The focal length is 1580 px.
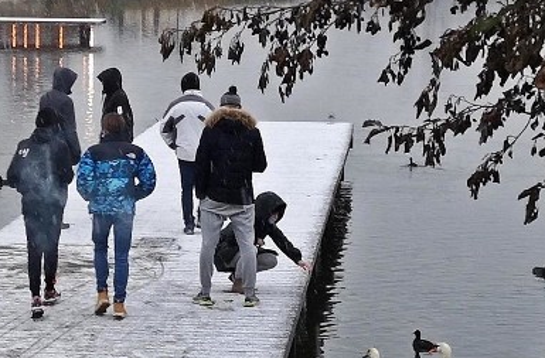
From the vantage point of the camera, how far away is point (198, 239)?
57.3 ft

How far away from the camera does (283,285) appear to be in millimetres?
15251

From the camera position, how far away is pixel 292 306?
47.1 feet

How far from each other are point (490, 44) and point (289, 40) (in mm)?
965

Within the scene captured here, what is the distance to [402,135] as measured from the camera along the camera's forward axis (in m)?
7.97

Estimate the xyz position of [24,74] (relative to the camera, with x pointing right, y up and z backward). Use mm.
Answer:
(-7382, 3134, -46787)

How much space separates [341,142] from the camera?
27376 millimetres

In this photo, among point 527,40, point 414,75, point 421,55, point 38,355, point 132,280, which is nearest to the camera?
point 527,40

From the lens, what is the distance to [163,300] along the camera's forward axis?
47.4 feet

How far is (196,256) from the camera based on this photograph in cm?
1651

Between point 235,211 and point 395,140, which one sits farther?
point 235,211

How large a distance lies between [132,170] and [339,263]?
7914 millimetres

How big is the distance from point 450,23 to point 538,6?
218ft

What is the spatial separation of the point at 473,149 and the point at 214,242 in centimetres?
1890

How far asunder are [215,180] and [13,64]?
3748 centimetres

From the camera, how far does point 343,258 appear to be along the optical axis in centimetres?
2106

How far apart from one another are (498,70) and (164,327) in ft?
22.1

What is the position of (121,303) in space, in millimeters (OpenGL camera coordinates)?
(-1309, -1080, -13620)

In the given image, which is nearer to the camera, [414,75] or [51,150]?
[51,150]

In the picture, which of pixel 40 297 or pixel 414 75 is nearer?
pixel 40 297

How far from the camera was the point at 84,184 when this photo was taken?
13.1 meters

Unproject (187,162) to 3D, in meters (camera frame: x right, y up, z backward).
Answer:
(-0.91, 0.18, -17.02)

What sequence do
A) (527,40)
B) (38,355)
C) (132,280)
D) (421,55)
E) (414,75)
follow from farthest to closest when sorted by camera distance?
(421,55)
(414,75)
(132,280)
(38,355)
(527,40)
